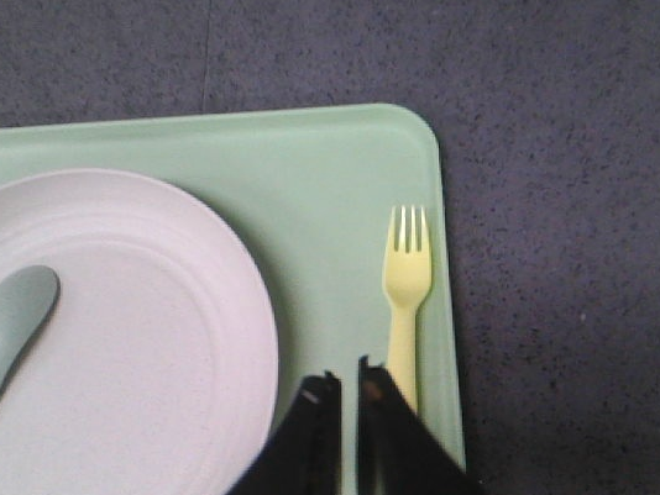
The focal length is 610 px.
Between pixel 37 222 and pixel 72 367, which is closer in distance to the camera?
pixel 72 367

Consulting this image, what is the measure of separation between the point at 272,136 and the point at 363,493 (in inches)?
9.92

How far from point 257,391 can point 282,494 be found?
21.6cm

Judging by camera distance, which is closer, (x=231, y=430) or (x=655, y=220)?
(x=231, y=430)

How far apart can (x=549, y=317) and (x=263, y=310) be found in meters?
0.142

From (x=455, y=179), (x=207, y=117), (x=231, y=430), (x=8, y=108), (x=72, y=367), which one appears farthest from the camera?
(x=8, y=108)

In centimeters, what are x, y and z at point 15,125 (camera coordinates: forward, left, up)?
(39.6, 20.1, 7.8)

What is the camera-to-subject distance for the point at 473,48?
1.234 feet

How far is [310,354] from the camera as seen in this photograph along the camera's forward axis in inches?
12.16

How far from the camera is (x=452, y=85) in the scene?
367mm

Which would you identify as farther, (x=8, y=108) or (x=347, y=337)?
(x=8, y=108)

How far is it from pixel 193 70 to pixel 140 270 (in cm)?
14.3

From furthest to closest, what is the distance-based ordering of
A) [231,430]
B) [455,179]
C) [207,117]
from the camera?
[207,117]
[455,179]
[231,430]

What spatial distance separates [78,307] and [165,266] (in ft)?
0.166

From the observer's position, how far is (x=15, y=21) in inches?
17.04

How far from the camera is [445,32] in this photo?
0.384m

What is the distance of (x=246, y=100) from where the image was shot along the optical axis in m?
0.381

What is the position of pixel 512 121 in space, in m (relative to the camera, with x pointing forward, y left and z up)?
(0.352, -0.105, 0.073)

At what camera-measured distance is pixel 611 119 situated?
1.132 feet

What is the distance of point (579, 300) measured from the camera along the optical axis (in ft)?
1.002

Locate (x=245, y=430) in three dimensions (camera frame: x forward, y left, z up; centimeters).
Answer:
(28.8, 4.0, -8.7)

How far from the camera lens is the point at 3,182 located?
0.374 meters

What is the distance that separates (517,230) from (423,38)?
0.142 m
